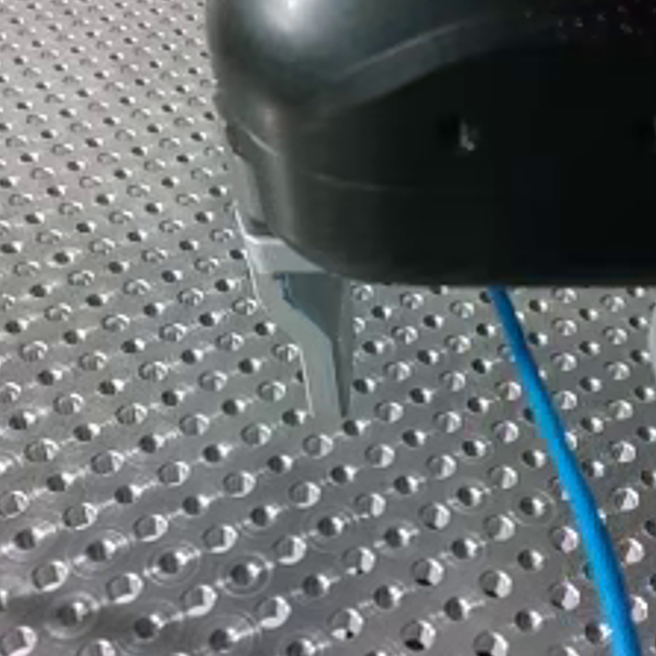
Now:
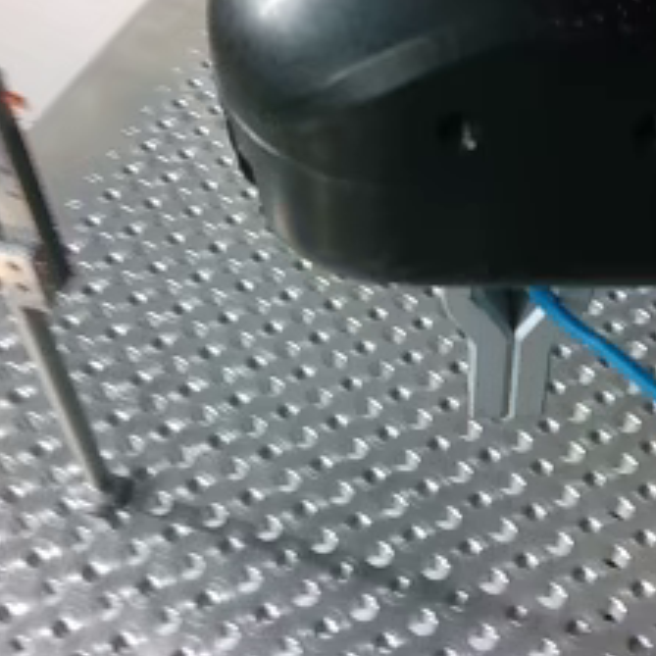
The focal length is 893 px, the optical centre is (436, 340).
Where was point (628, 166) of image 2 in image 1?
on the gripper
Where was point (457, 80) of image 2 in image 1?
on the gripper
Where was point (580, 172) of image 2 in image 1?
on the gripper
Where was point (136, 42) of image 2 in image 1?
out of view
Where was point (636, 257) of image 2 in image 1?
on the gripper
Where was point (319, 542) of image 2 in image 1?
out of view
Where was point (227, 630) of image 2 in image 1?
out of view
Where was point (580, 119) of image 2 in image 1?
on the gripper
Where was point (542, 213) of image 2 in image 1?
on the gripper
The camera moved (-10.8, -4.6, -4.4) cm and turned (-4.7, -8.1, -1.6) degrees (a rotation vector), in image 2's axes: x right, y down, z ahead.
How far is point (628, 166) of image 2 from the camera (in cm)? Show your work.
In image 1: it moves with the camera, so can't triangulate
Estimated depth ≈ 8.3 cm
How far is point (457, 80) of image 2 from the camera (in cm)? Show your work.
In image 1: it moves with the camera, so can't triangulate
Estimated depth ≈ 7.5 cm
